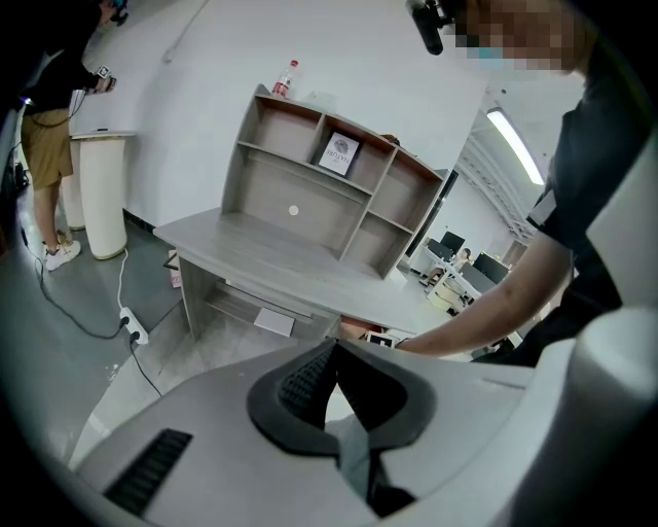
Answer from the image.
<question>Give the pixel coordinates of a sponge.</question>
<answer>I'd need a view that shows the sponge, and this one doesn't.</answer>
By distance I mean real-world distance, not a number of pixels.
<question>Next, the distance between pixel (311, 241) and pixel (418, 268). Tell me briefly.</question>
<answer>3.661 m</answer>
